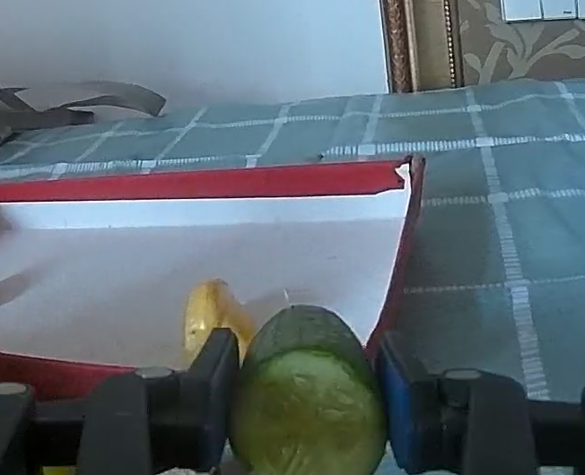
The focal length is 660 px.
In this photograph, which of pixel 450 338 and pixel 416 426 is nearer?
pixel 416 426

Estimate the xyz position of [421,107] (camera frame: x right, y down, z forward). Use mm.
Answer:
(121, -121, 612)

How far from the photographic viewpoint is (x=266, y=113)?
660 mm

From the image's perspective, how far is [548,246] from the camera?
342mm

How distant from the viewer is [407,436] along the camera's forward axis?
9.8cm

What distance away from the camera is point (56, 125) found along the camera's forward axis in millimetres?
798

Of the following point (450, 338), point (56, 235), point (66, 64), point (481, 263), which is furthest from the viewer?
point (66, 64)

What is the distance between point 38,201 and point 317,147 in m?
0.226

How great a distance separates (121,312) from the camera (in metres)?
0.335

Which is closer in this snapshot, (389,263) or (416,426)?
(416,426)

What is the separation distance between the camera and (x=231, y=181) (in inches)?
16.10

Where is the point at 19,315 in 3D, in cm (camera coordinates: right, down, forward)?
(-14.9, 4.5, 34.4)

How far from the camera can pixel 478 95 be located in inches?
24.55

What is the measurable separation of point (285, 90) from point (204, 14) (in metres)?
0.147

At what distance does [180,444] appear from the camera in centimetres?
9.2

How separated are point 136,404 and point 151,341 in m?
0.228

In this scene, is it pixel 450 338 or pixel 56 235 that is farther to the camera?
pixel 56 235

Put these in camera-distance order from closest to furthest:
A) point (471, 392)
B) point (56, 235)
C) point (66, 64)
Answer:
point (471, 392), point (56, 235), point (66, 64)

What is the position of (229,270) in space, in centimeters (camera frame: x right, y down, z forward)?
(-3.4, 1.8, 36.1)

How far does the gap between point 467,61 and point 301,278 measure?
0.474 m

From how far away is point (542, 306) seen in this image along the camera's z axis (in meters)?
0.294

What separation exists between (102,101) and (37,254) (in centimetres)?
39.2

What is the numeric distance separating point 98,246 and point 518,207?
262 mm
